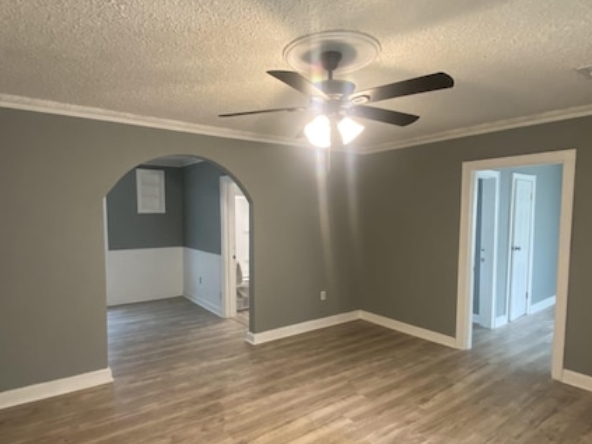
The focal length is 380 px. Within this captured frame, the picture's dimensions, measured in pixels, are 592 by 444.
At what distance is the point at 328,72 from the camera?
2.29m

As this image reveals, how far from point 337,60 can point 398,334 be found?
3.71 meters

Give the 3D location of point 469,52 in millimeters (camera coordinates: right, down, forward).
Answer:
(962, -940, 2242)

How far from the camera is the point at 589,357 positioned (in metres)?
3.45

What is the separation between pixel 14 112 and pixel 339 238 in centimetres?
378

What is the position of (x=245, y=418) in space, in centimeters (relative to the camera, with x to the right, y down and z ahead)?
(-39, 151, 284)

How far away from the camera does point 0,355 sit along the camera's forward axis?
289cm

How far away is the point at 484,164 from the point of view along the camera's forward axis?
13.6 feet

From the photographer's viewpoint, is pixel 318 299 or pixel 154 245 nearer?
pixel 318 299

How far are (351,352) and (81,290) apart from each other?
9.25ft

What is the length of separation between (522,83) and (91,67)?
288 centimetres

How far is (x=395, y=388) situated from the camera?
3380 mm

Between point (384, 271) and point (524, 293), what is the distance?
223 cm

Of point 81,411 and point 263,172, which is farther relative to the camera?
point 263,172

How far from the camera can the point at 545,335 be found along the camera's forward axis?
489 centimetres

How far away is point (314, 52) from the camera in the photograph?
2112 mm

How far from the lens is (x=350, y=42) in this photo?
203cm

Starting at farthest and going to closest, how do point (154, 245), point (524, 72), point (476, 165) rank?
point (154, 245)
point (476, 165)
point (524, 72)

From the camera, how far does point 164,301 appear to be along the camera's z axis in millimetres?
6447

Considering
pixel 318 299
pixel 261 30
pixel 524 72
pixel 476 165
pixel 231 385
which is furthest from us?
pixel 318 299

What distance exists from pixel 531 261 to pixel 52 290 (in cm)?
613

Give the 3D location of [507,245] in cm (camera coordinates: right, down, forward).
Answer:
(283, 34, 532)

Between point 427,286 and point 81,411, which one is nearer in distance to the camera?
point 81,411
